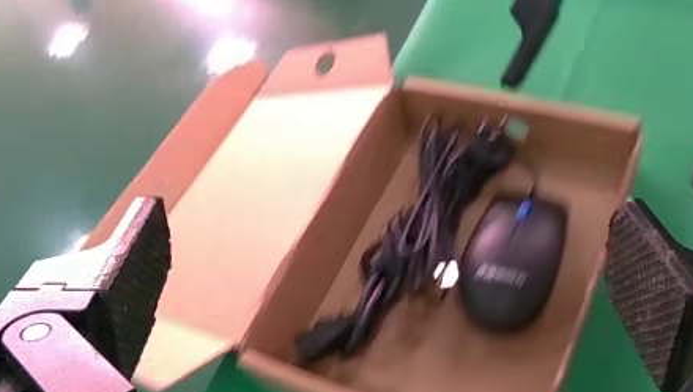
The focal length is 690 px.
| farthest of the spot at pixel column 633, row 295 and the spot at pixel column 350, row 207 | spot at pixel column 350, row 207 |
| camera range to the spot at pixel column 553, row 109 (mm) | 458 |
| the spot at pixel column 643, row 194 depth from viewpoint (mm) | 461 |
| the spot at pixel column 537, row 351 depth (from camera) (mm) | 418 |
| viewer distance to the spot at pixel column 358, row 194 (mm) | 486 |
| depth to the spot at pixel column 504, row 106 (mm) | 474 |
